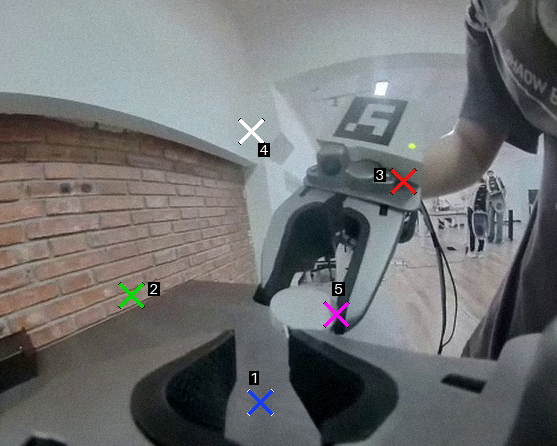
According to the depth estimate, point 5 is 104 mm from the camera.
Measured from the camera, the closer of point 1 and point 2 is point 1.
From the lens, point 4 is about 1305 mm away.
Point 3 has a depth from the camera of 134 mm.
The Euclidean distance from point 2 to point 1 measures 608 mm.
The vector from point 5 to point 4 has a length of 1439 mm.
